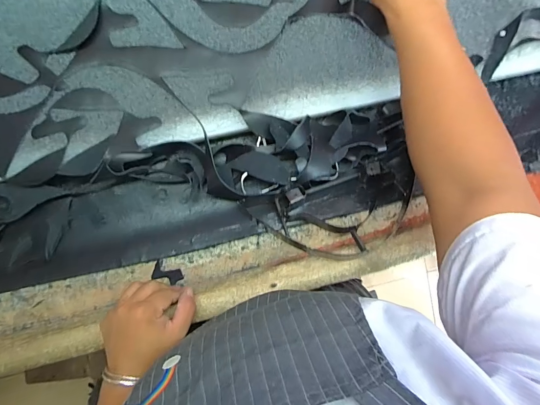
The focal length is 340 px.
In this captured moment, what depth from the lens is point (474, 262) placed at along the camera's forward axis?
0.886 ft

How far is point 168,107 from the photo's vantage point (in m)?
0.430

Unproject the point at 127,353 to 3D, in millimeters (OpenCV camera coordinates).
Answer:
(-155, 164, 368)

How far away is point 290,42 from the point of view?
1.448 ft

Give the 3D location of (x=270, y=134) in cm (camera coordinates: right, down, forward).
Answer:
(0.1, -8.8, 44.1)

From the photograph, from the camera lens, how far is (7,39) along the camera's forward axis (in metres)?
0.403

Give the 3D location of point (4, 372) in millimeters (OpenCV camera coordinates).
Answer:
(-314, 201, 400)

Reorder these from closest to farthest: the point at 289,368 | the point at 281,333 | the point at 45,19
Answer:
1. the point at 289,368
2. the point at 281,333
3. the point at 45,19

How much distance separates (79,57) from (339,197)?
0.381 metres

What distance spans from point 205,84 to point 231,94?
35 millimetres

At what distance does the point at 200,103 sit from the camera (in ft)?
1.421

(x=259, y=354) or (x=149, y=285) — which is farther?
(x=149, y=285)

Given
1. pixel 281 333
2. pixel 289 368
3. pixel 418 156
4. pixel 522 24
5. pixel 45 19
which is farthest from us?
pixel 522 24

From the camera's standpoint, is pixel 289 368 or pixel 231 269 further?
pixel 231 269

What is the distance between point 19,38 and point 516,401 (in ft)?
1.884

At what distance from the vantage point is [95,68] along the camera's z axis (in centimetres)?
41.7

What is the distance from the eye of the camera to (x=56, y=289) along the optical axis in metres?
0.444

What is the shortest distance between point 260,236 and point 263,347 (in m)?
0.221

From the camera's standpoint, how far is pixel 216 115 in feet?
1.436

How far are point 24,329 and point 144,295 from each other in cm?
18.2

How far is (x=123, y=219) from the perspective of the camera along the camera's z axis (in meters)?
0.461

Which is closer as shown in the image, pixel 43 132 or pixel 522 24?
pixel 43 132

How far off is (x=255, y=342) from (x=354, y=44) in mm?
391
